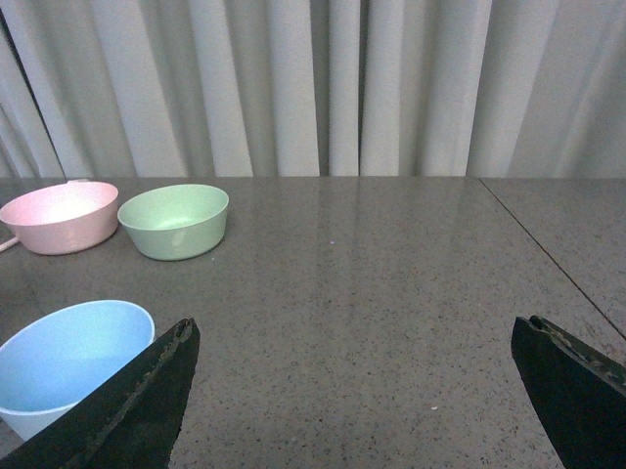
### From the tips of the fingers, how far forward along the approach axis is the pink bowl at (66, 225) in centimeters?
About 28.2 centimetres

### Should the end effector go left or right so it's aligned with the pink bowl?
Left

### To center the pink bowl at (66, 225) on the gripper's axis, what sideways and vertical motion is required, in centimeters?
Left: 26.9 centimetres; down: 12.1 centimetres

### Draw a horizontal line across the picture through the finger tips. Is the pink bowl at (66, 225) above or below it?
Above

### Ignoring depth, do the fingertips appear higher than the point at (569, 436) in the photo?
Yes

